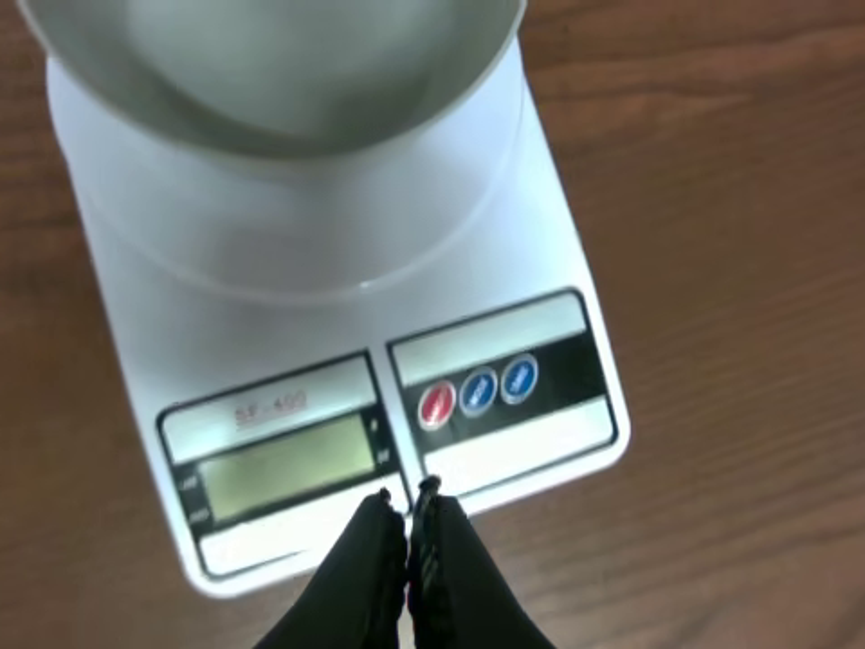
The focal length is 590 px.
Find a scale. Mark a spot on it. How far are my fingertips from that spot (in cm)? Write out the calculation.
Where the fingertips would meet: pixel (408, 532), depth ≈ 9.5 cm
Scale: pixel (339, 307), depth ≈ 18.5 cm
Forward = object depth − fingertip depth = 18.5 − 9.5 = 9.0 cm
Right of the fingertips ≈ -2.3 cm
Down from the fingertips ≈ -3.9 cm
Total distance = √(forward² + right² + down²) = √(9.0² + (-2.3)² + (-3.9)²) = 10.1 cm
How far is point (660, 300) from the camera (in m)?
0.224
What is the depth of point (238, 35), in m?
0.174
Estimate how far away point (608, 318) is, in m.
0.220
